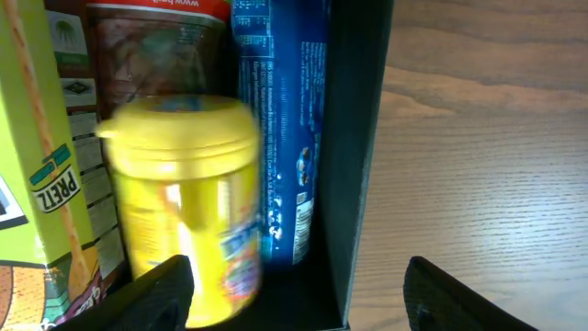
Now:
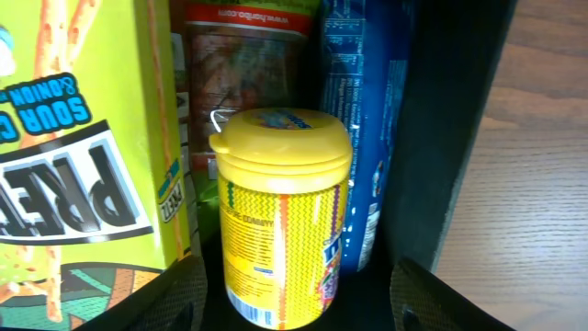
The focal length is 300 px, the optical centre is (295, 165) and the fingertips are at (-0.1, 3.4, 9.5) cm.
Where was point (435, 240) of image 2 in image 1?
[354, 225]
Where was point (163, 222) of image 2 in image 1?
[42, 212]
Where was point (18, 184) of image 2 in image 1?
out of view
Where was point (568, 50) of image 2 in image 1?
[495, 37]
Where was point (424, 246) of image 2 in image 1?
[347, 234]
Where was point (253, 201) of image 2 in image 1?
[147, 191]
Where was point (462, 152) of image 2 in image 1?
[367, 131]
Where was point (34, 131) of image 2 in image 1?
out of view
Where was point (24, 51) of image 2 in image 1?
out of view
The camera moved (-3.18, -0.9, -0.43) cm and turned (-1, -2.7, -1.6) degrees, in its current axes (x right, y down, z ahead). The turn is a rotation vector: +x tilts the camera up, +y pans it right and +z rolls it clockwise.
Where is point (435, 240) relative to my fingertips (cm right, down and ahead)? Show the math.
In image 1: (354, 225)
Lens distortion: small
With the camera's turn undone = (354, 225) rotated by (1, 2.7, 1.6) degrees = (367, 222)
Shift in x = 367 − 435 = -68 px
Pixels from centre = 367 − 295 = 72 px
Depth = (focal length × move right − pixels from centre × move ahead) / shift = (300 × (-3.18) − 72 × (-0.43)) / (-68) = (-954 − (-30.96)) / (-68) = -923.04 / (-68) = 13.6 cm
Right of the camera = (x − centre x) × depth / focal length = (435 − 295) × 13.6 / 300 = 6.3 cm
Down from the camera = (y − centre y) × depth / focal length = (240 − 165) × 13.6 / 300 = 3.4 cm
From the fingertips = (right, down, depth) − fingertips = (6.3, 3.4, 13.6) − (-0.1, 3.4, 9.5) = (6.4, 0.0, 4.1) cm
Would the fingertips close on that exact spot? no
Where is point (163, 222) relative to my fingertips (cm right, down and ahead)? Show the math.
In image 1: (42, 212)
Lens distortion: small
With the camera's turn undone = (42, 212) rotated by (1, 2.7, 1.6) degrees = (65, 198)
Shift in x = 65 − 163 = -98 px
Pixels from centre = 65 − 295 = -230 px
Depth = (focal length × move right − pixels from centre × move ahead) / shift = (300 × (-3.18) − (-230) × (-0.43)) / (-98) = (-954 − 98.9) / (-98) = -1052.9 / (-98) = 10.7 cm
Right of the camera = (x − centre x) × depth / focal length = (163 − 295) × 10.7 / 300 = -4.7 cm
Down from the camera = (y − centre y) × depth / focal length = (222 − 165) × 10.7 / 300 = 2.0 cm
From the fingertips = (right, down, depth) − fingertips = (-4.7, 2.0, 10.7) − (-0.1, 3.4, 9.5) = (-4.6, -1.4, 1.2) cm
Would the fingertips close on that exact spot? no
